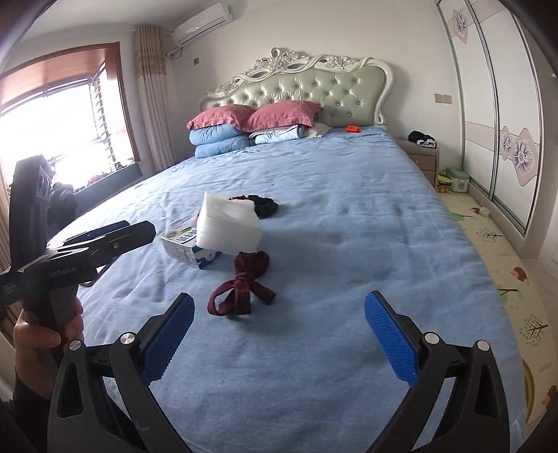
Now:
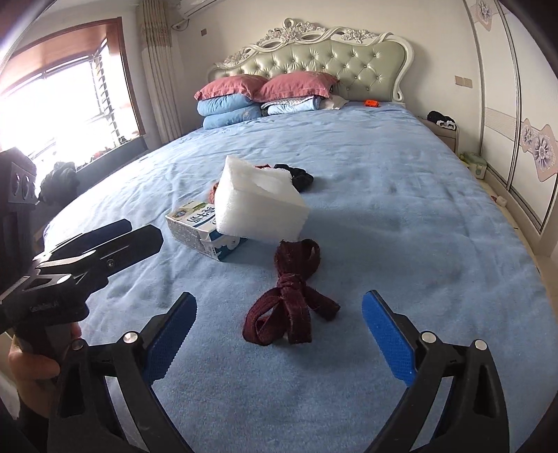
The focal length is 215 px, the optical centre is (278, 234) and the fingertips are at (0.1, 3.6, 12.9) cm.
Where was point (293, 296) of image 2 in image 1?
[241, 285]
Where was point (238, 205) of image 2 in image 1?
[210, 227]
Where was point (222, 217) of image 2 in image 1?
[199, 235]
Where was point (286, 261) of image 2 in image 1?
[240, 264]
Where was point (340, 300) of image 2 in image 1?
[278, 291]
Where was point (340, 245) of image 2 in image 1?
[288, 255]
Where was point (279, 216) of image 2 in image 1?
[240, 235]
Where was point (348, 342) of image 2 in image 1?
[279, 317]
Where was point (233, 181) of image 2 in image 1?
[207, 210]
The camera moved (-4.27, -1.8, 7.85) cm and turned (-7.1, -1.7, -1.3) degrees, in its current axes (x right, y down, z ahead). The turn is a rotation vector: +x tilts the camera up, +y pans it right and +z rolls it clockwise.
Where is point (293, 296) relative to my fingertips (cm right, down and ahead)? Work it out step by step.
Same point in image 1: (241, 285)
Lens distortion: small
Corrected for the turn = (241, 285) rotated by (7.1, 1.7, 1.3) degrees = (247, 257)
Disparity in x = 247 - 293 = -46 px
Pixels from centre = 247 - 278 = -31 px
Depth = (focal length × move right - pixels from centre × move ahead) / disparity = (215 × (-4.27) - (-31) × 7.85) / (-46) = (-918.05 - (-243.35)) / (-46) = -674.7 / (-46) = 14.7 cm
Right of the camera ≈ 1.1 cm
Down from the camera ≈ 4.4 cm
From the fingertips = (right, down, depth) - fingertips = (1.1, 4.4, 14.7) - (0.1, 3.6, 12.9) = (1.0, 0.8, 1.8) cm
Between the fingers? no
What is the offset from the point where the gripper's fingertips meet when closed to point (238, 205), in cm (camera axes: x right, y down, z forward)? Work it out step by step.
Same point in image 1: (210, 227)
Lens distortion: too large to triangulate
Depth ≈ 17.9 cm
Right of the camera = (x - centre x) × depth / focal length = (238 - 278) × 17.9 / 215 = -3.3 cm
Down from the camera = (y - centre y) × depth / focal length = (205 - 234) × 17.9 / 215 = -2.4 cm
From the fingertips = (right, down, depth) - fingertips = (-3.3, -2.4, 17.9) - (0.1, 3.6, 12.9) = (-3.4, -6.0, 5.0) cm
Between the fingers? no
